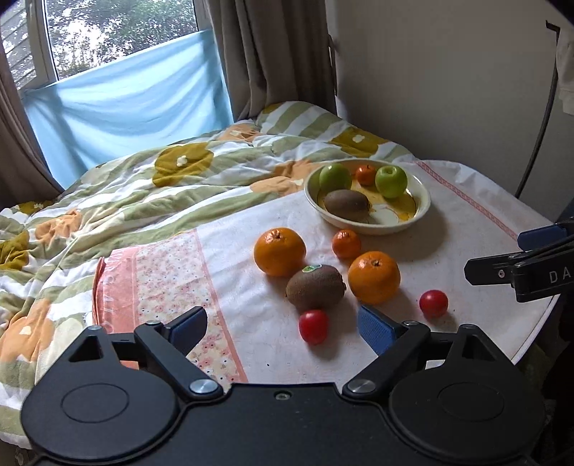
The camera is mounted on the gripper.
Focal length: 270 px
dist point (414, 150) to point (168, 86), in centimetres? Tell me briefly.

A string stretched from point (414, 150) to point (168, 86) would measure 132.4 cm.

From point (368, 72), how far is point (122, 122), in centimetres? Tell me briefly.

The Euclidean distance from point (368, 72) to point (122, 122) measures 133.8 cm.

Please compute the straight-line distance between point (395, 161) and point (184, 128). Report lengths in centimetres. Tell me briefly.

The real-world distance between point (395, 161) and point (184, 128) is approximately 117.6 cm.

